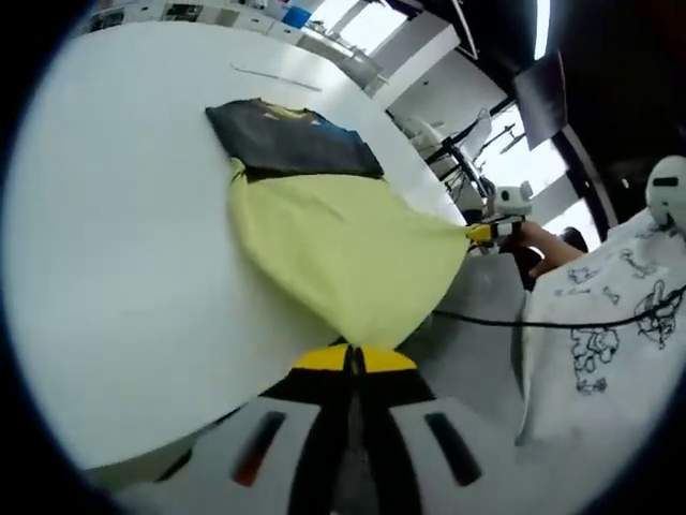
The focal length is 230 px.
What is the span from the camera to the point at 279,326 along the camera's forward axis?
0.622 feet

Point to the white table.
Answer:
(107, 215)

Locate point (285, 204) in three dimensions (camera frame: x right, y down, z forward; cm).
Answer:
(-7.1, -5.0, 23.3)

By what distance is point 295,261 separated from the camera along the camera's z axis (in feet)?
0.657

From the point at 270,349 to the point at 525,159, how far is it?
5.269 meters

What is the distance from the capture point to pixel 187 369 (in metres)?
0.118

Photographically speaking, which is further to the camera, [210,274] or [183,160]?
[183,160]

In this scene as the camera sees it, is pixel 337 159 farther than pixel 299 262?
Yes

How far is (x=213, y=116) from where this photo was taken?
0.781 ft

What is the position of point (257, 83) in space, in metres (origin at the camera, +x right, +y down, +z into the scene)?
(-0.211, -0.375, 0.369)

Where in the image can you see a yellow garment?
[332,241]

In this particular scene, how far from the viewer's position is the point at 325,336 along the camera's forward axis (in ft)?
0.704

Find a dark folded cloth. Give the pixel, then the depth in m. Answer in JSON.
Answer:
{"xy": [289, 140], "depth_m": 0.315}

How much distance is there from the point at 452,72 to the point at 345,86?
5026 millimetres

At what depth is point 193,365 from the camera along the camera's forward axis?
0.405ft

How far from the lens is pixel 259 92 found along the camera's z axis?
35.4cm

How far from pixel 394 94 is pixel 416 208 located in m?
4.807

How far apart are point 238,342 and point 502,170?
5.059 metres

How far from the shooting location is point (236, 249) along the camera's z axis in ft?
0.642

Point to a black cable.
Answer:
(483, 322)

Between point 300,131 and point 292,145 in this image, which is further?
point 300,131
